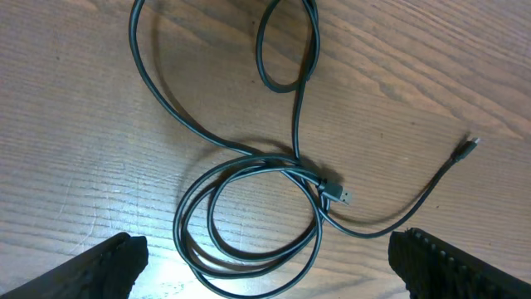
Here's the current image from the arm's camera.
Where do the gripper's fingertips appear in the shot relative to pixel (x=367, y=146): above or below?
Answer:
Below
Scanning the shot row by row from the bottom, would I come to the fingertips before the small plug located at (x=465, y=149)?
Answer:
Yes
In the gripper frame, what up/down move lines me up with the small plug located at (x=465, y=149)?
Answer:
Down by 0.053 m
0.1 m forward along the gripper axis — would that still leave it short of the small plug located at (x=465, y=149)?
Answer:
Yes
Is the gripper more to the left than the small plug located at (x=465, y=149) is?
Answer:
Yes
